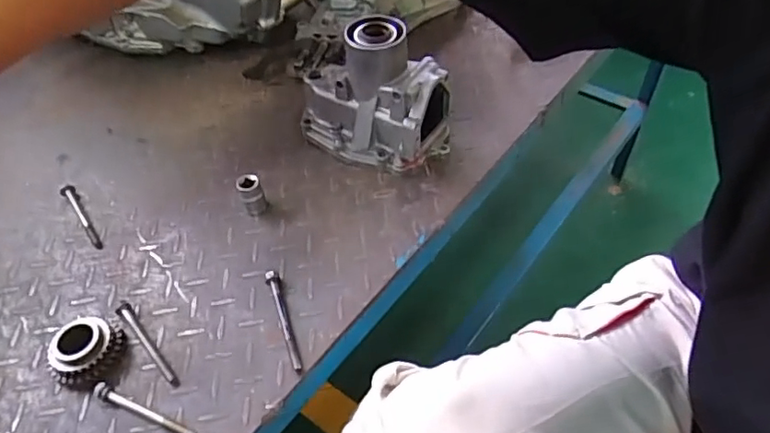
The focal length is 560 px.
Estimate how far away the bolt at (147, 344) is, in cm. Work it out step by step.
Edge pixels: (120, 304), (179, 384)
Real span ≈ 8.9 cm
Span in the image = √((179 − 120)² + (384 − 304)²) = 99 px
Depth = focal length × real span ÷ span in the image = 560 × 8.9 ÷ 99 = 50.3 cm
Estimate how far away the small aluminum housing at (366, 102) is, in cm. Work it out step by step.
Edge pixels: (375, 13), (375, 166)
Real span ≈ 16.9 cm
Span in the image = 166 − 13 = 153 px
Depth = focal length × real span ÷ span in the image = 560 × 16.9 ÷ 153 = 61.9 cm
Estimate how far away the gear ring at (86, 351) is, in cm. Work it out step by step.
Edge pixels: (47, 349), (124, 349)
Real span ≈ 6.8 cm
Span in the image = 124 − 47 = 77 px
Depth = focal length × real span ÷ span in the image = 560 × 6.8 ÷ 77 = 49.5 cm
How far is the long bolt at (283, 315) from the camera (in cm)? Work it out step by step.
Edge pixels: (270, 269), (302, 372)
Real span ≈ 9.8 cm
Span in the image = √((302 − 270)² + (372 − 269)²) = 108 px
Depth = focal length × real span ÷ span in the image = 560 × 9.8 ÷ 108 = 50.8 cm
